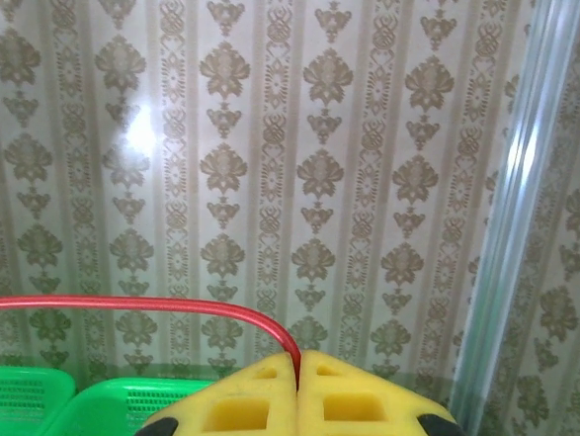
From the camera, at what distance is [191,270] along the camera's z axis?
1.989ft

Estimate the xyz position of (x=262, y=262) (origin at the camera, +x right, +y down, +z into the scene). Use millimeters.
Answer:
(-43, 70, 604)

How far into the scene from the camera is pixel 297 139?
0.554 meters

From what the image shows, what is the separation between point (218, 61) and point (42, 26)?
0.233 m

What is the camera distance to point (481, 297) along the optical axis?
2.001 feet

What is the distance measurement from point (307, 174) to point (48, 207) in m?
0.390

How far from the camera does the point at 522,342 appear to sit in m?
0.548

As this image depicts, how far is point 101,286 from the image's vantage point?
61.1cm

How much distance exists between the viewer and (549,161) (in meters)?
0.514

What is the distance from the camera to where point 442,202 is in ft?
1.908

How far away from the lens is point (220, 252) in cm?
59.9

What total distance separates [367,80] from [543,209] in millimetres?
298

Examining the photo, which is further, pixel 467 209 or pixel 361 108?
pixel 467 209

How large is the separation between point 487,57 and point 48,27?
1.935ft

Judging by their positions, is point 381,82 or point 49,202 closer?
point 381,82

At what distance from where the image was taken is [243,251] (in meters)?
0.599

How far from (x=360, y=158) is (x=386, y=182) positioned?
54 mm

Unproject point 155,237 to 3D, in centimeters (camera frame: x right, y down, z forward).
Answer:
(-20.6, 3.0, 59.0)

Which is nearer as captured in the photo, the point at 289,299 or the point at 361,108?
the point at 361,108

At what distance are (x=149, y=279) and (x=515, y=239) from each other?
0.560 m

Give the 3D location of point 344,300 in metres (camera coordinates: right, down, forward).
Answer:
(0.088, 0.133, 0.624)
